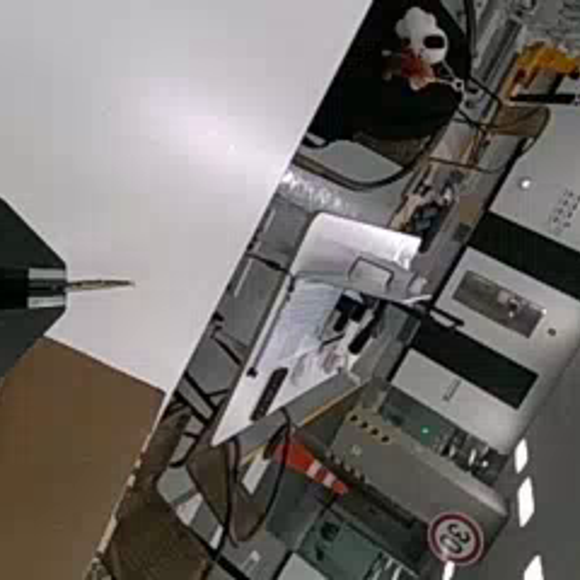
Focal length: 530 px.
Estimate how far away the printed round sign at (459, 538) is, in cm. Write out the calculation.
True size ≈ 44.2 cm
Edges: (428, 538), (482, 538)
Apparent size = 482 - 428 = 54 px
Depth = focal length · true size / apparent size = 530 · 44.2 / 54 = 433.8 cm
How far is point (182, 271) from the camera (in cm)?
54.1
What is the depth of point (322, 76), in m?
0.56
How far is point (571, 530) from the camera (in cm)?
485.8
